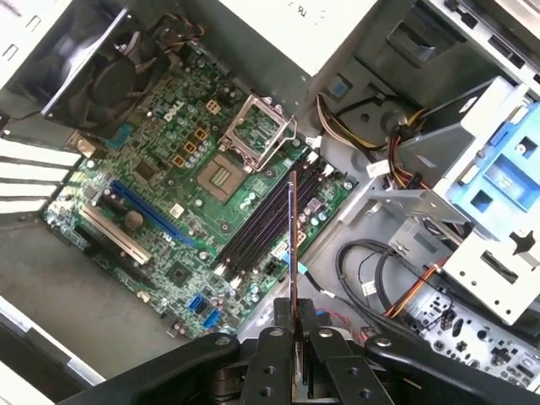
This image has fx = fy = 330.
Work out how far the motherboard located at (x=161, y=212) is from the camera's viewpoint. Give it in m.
0.359 meters

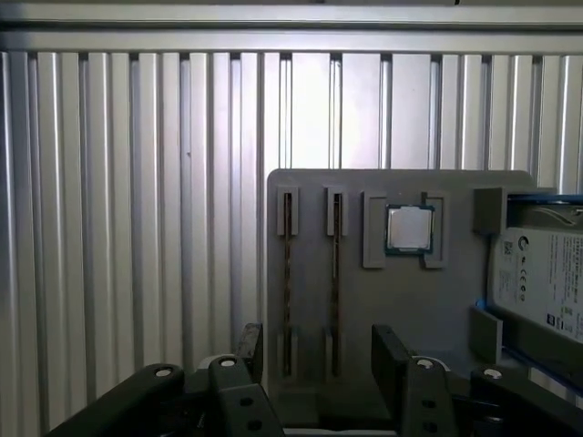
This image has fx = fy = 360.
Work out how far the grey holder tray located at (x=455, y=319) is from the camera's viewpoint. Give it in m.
0.281 meters

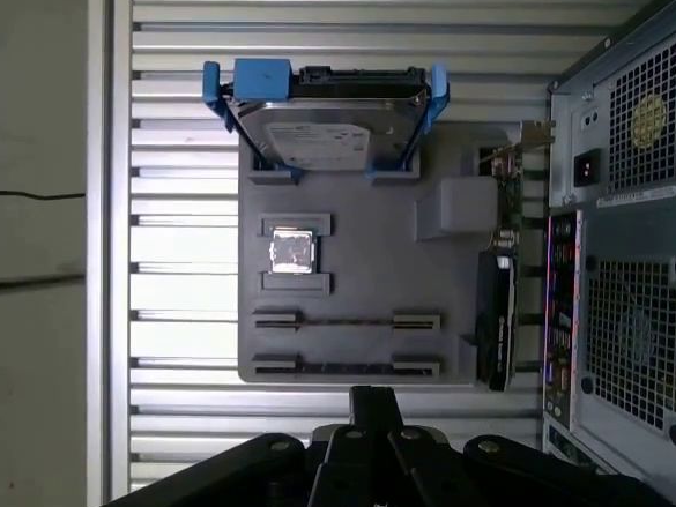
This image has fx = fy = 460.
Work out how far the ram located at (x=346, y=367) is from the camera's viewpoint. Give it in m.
0.367 meters

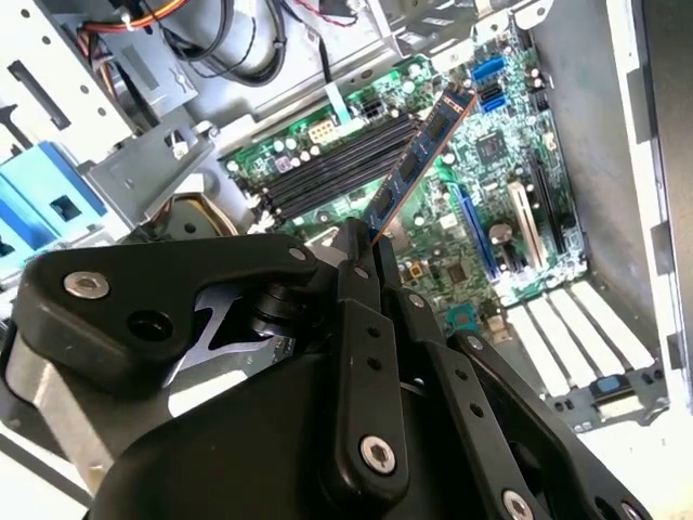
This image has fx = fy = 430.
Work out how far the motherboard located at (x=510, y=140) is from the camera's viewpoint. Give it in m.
0.333 meters

